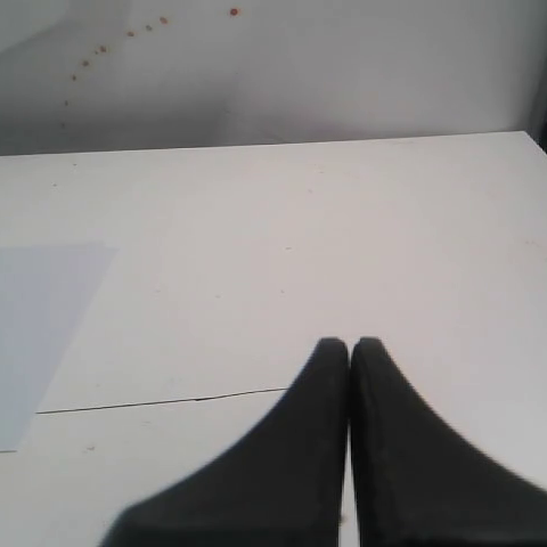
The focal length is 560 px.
TCP lateral offset to the paper @ (23, 341) - 220 millimetres to the left
